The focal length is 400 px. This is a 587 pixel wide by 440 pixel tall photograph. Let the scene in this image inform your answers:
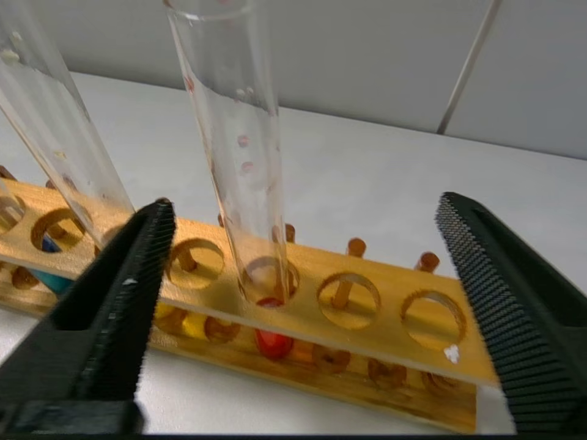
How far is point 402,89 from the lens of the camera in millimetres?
303

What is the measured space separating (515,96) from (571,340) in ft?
0.849

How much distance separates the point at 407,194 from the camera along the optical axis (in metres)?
0.289

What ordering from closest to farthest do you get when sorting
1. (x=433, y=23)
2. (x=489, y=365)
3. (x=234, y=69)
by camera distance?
(x=234, y=69) < (x=489, y=365) < (x=433, y=23)

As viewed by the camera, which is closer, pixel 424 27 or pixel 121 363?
pixel 121 363

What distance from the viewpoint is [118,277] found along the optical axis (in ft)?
0.301

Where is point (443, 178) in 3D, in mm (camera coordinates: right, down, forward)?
(110, -30, 299)

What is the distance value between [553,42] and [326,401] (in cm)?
25.4

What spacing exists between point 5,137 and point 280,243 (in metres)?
0.314

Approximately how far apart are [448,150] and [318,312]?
0.225 m

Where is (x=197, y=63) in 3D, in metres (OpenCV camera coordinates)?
(-0.017, -0.027, 0.069)

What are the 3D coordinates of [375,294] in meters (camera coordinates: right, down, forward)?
(0.030, 0.028, 0.149)

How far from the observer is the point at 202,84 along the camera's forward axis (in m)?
0.072

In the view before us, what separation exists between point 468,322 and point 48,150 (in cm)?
14.2

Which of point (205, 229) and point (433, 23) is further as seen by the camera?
point (433, 23)

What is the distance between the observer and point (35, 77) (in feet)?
0.279

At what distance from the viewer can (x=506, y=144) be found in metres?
0.321

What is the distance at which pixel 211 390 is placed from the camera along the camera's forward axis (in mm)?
206

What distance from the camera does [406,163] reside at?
307 millimetres

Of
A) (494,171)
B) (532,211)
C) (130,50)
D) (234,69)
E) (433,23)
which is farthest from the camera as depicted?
(130,50)

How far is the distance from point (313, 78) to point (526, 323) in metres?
0.268

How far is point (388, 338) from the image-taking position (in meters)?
0.137

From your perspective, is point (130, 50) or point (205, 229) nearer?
point (205, 229)
